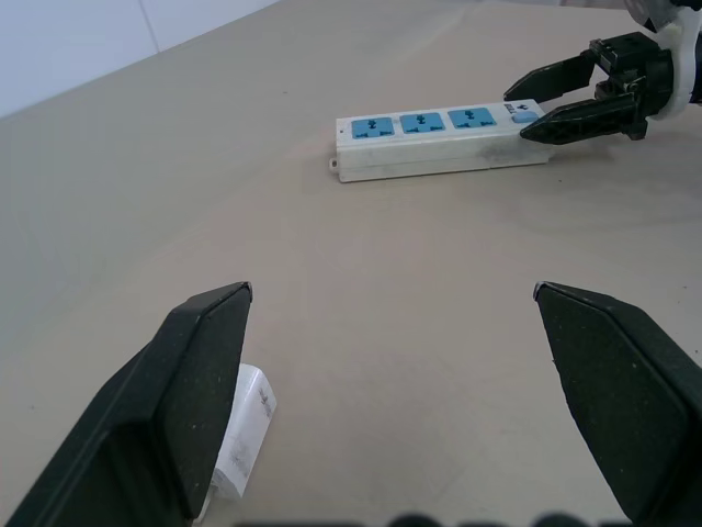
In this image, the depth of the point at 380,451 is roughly 19.5 centimetres.
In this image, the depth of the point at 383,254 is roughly 29.1 centimetres.
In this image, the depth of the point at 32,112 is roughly 55.0 centimetres.
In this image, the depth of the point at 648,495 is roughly 6.5 centimetres.
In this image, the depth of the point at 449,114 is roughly 35.7 centimetres.
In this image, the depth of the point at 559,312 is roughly 9.1 centimetres.
